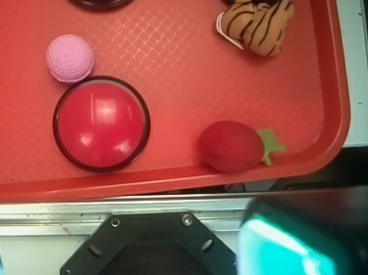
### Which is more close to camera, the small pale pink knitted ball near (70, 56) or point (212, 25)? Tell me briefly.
The small pale pink knitted ball near (70, 56).

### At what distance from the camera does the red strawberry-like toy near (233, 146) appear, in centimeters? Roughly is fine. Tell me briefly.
It's 29 cm away.

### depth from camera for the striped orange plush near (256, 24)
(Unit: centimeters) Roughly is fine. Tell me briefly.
Somewhere near 30 cm.

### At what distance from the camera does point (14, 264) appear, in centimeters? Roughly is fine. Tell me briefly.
Depth: 28 cm.

